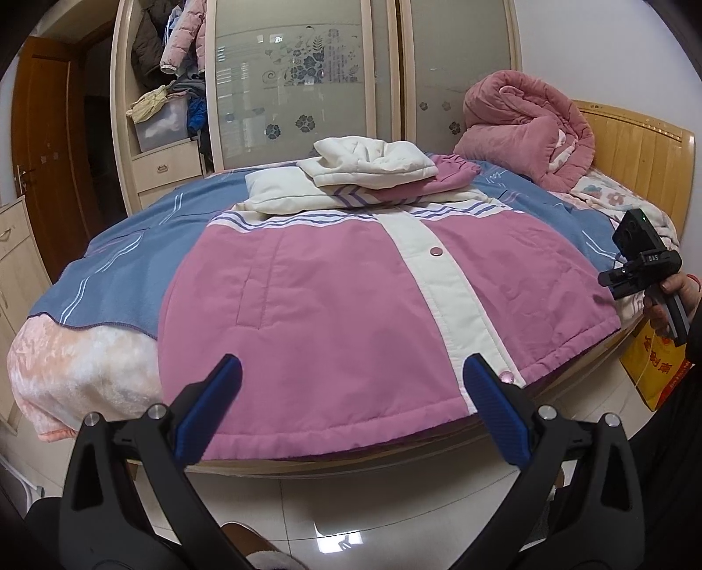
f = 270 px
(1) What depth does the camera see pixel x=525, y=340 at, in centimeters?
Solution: Estimated at 22.3 centimeters.
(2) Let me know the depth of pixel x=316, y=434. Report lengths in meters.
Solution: Somewhere near 0.166 meters.
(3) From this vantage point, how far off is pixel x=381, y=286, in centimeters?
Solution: About 25.1 centimeters.
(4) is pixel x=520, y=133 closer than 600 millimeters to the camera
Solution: No
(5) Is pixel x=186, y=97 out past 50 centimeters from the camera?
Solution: Yes
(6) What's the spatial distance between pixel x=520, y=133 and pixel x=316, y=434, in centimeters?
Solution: Somewhere around 113.0 centimeters.
